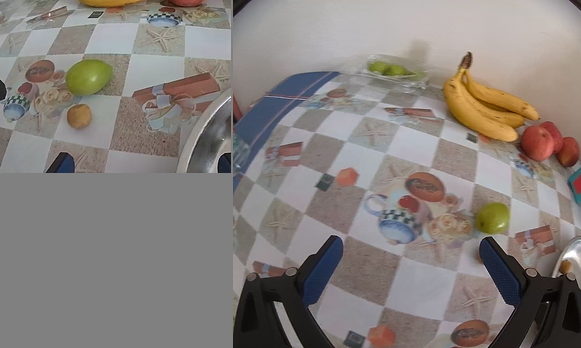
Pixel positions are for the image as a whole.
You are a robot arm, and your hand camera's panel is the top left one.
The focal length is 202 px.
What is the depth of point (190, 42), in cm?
25.0
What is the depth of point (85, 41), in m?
0.274
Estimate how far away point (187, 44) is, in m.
0.249
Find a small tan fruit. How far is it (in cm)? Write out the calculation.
Pixel: (79, 116)
Edge pixels: (76, 104), (82, 128)
Size in pixels = √((82 - 76)² + (128 - 104)²) = 25 px
True size ≈ 2.5 cm
Distance = focal length · true size / size in pixels = 202 · 2.5 / 25 = 20.2 cm
